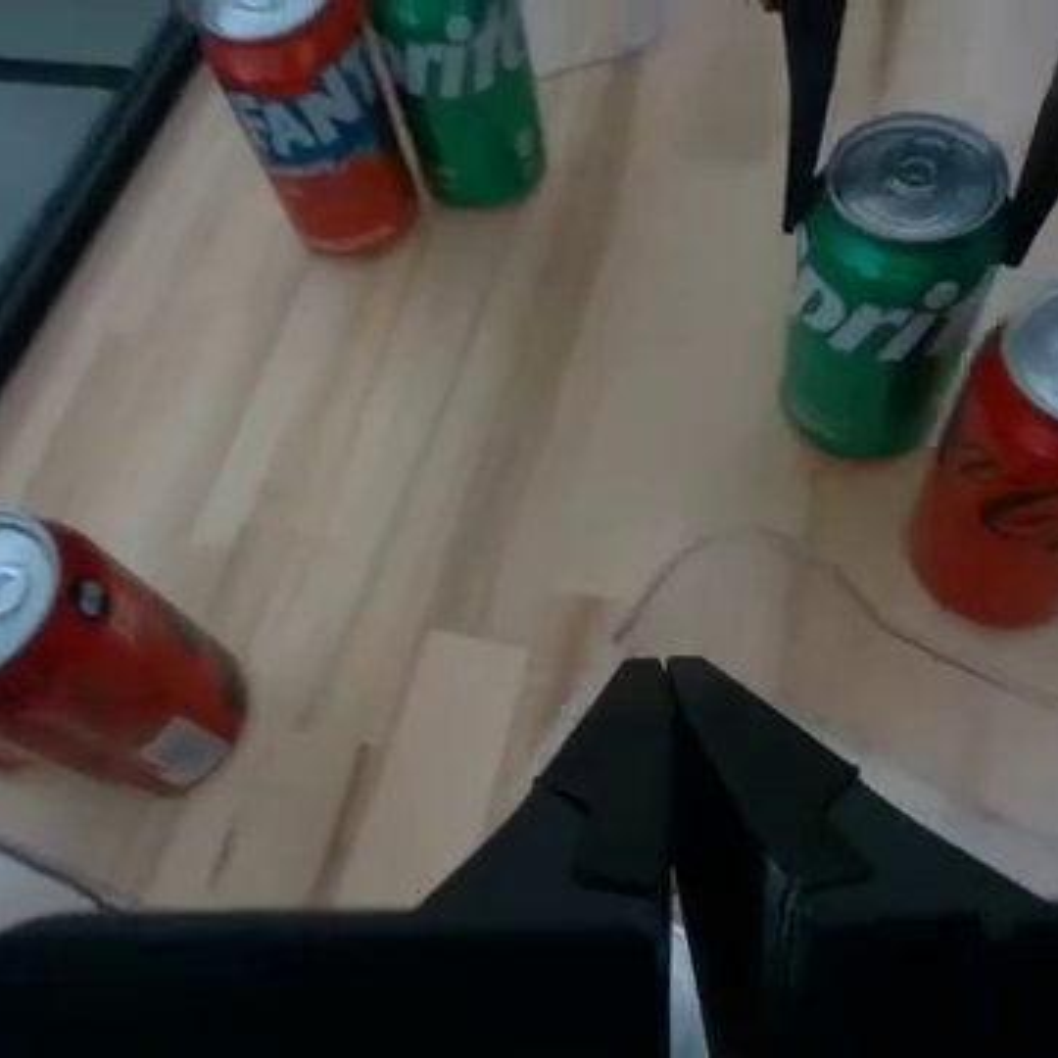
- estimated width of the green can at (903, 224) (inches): 2.3
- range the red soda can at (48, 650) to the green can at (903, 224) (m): 0.276
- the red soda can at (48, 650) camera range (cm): 26.4
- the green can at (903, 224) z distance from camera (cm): 28.4
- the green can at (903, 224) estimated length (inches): 4.9
